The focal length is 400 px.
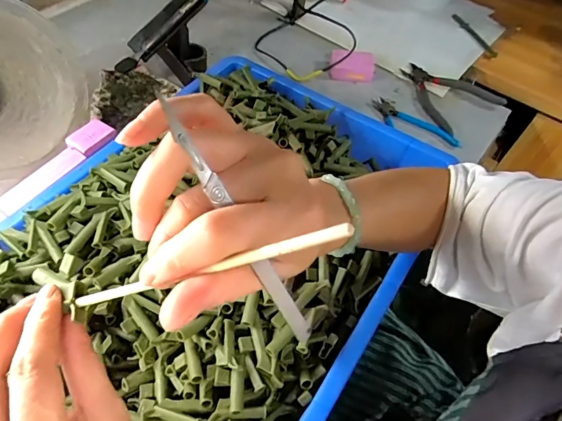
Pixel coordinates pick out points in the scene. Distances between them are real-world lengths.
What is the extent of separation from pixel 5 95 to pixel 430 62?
810 millimetres

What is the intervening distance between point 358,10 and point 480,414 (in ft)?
2.72

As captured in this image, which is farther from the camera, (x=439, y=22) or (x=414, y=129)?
(x=439, y=22)

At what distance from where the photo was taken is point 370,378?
1.822ft

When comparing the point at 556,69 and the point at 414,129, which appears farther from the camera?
the point at 556,69

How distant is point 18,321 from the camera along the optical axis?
19.6 centimetres

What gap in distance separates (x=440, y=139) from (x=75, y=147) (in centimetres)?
53.8

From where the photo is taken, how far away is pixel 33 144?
1.767 ft

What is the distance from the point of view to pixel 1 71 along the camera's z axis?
1.890 feet

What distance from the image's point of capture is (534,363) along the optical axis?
0.895 feet

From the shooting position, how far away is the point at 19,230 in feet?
1.33

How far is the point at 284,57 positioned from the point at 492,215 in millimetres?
583

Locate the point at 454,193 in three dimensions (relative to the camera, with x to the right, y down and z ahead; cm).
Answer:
(15.2, -1.5, 36.2)

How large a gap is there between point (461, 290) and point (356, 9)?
70.9 cm

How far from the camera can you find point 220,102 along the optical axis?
53.4 centimetres

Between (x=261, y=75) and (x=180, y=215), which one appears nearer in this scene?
(x=180, y=215)

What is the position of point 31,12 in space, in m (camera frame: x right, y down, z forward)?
(-0.306, -0.244, 0.484)

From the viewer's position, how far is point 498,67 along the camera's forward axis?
0.76 m

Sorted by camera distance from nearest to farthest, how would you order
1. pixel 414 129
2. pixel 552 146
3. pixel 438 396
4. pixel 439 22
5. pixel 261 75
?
pixel 438 396, pixel 261 75, pixel 414 129, pixel 552 146, pixel 439 22

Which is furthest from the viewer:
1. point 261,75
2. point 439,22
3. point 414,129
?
point 439,22

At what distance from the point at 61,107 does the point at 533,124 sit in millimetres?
794

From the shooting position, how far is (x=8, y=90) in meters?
0.58

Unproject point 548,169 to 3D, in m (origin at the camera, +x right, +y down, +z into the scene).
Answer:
(0.492, -0.076, 0.764)
